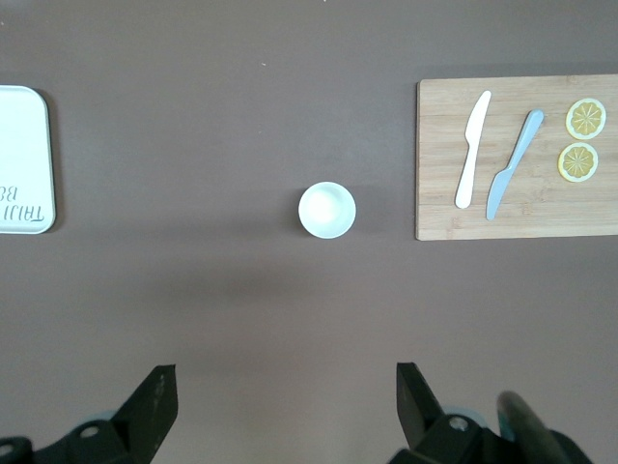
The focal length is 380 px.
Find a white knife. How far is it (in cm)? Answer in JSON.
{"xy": [477, 116], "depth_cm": 55.0}
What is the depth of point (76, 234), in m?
0.590
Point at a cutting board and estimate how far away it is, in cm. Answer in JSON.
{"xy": [544, 205], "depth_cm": 57.2}
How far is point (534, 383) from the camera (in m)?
0.629
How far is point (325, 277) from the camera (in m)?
0.601
